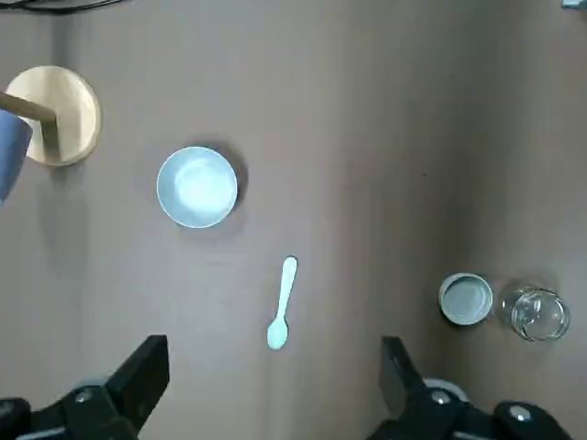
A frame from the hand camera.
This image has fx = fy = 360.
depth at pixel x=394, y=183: 57.8 cm
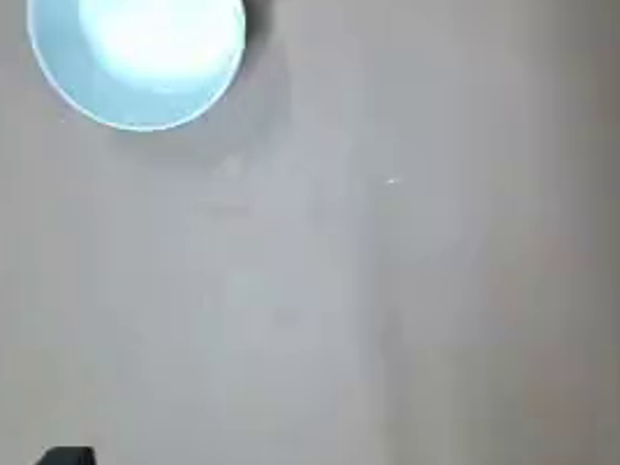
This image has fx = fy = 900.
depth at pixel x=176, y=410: 61.7 cm
